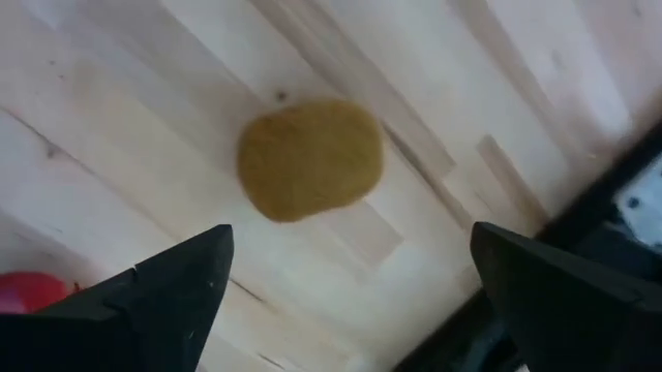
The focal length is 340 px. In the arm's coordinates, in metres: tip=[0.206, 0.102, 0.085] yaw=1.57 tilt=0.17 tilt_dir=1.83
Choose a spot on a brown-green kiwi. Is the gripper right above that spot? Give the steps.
Brown-green kiwi: pixel (308, 158)
Spot straight below the gripper: (336, 194)
Gap right in the image ≈ -0.012 m
Gap up in the image ≈ 0.017 m
Image right, in the arm's axes = (cos(yaw), sin(yaw)) = (cos(1.57), sin(1.57)) = (0.001, 1.000)
Image up, in the arm's axes = (-sin(yaw), cos(yaw)) = (-1.000, 0.001)
Move = gap right × image right + gap up × image up = -0.012 × (0.001, 1.000) + 0.017 × (-1.000, 0.001) = (-0.017, -0.012) m
Goal = tip + move = (0.206, 0.102) + (-0.017, -0.012) = (0.189, 0.090) m
Distance to move = √((-0.017)² + (-0.012)²) = 0.021 m
Lined up (within 0.02 m)? 0.021 ≥ 0.02, so no
